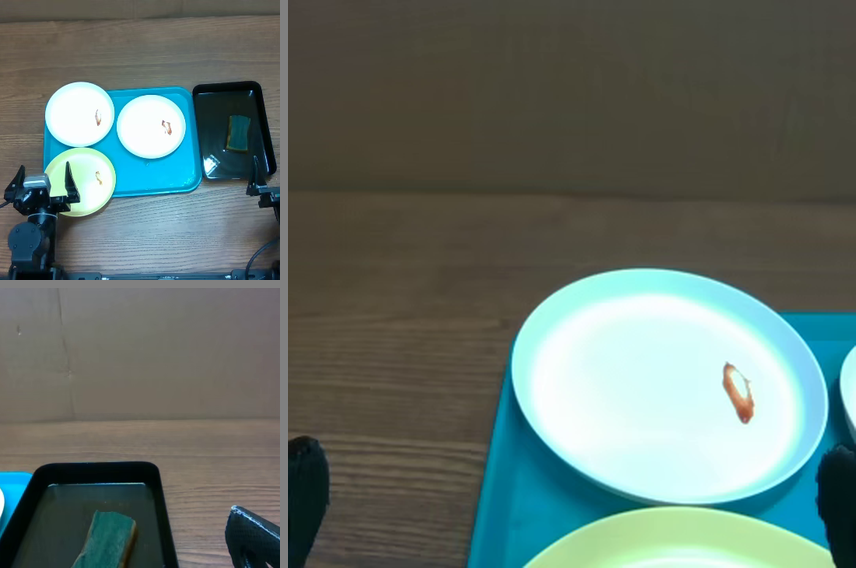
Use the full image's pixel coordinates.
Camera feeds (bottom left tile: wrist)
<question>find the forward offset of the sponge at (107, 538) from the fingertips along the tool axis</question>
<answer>around 0.129 m</answer>
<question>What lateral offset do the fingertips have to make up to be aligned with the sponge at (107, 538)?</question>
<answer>right 0.002 m</answer>
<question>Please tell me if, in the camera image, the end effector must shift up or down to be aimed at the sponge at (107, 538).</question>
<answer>down</answer>
